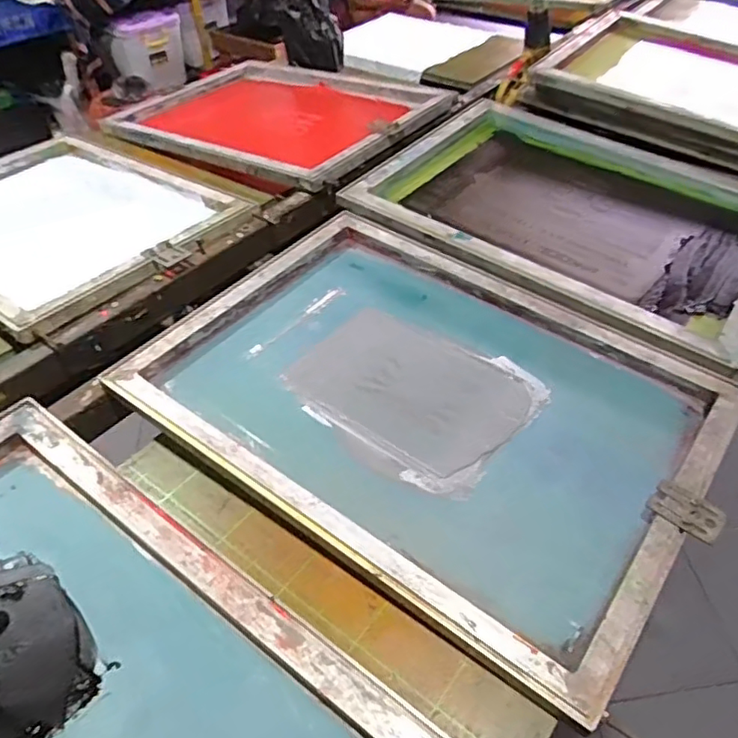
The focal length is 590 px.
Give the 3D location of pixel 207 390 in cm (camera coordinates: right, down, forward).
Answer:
(-22.7, 3.2, 85.4)

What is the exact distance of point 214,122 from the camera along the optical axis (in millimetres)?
1733

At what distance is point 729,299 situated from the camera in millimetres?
1004

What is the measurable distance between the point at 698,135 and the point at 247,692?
1444 millimetres

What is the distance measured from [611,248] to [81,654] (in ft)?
3.456

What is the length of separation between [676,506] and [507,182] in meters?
0.830

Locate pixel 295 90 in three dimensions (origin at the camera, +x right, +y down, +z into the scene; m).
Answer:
(-0.208, -0.801, 1.796)

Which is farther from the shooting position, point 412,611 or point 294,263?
point 294,263

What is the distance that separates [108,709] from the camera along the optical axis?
0.553m

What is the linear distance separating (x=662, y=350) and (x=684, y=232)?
0.442m

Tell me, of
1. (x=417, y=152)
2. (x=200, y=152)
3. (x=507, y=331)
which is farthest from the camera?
(x=200, y=152)

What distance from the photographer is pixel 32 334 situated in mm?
943

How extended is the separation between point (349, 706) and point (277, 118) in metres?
1.568

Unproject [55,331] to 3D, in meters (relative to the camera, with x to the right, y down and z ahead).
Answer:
(-0.489, -0.055, 0.968)

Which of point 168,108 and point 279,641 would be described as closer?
point 279,641

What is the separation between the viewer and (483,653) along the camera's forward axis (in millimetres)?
565

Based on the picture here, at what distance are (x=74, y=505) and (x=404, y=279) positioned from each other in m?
0.600

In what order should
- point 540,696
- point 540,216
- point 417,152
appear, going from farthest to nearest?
point 417,152 > point 540,216 > point 540,696

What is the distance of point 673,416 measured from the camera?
79.3 cm

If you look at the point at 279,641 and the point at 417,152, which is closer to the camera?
the point at 279,641

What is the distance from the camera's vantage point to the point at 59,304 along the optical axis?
0.988 meters

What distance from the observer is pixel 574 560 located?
64.9 cm

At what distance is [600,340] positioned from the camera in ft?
2.893
